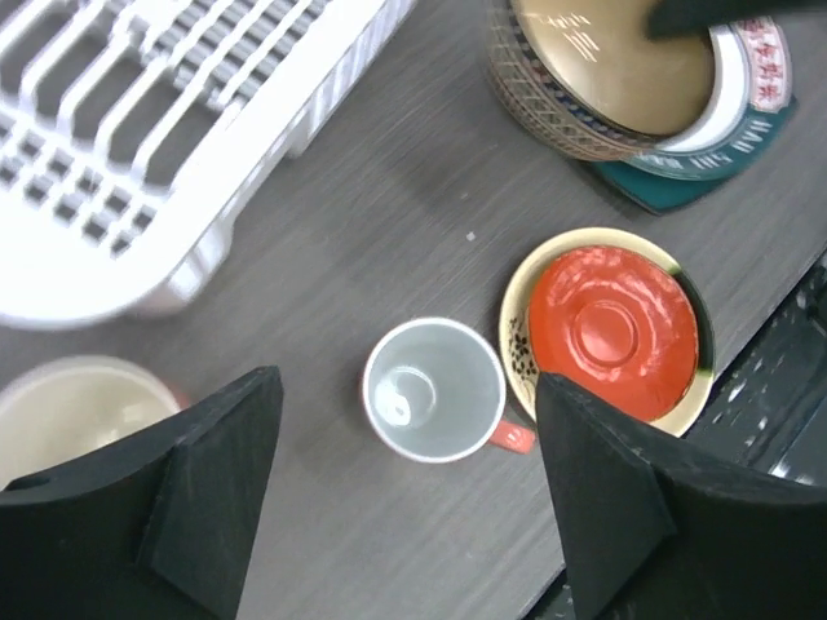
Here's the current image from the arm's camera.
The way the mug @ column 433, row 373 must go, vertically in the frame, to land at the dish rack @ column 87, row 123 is up.
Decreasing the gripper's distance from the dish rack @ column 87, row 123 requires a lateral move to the left.
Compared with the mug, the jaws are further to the left in the image.
